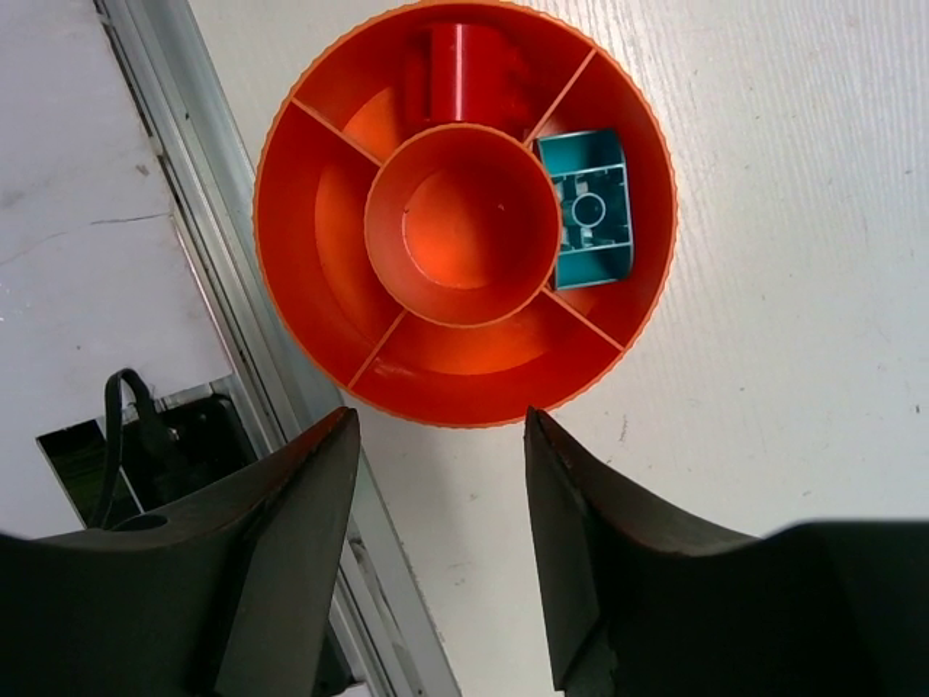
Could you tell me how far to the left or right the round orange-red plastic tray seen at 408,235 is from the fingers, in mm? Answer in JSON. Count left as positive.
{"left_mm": 21}
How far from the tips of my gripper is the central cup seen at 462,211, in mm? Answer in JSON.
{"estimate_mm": 140}
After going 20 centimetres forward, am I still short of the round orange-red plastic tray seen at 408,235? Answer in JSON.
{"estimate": false}
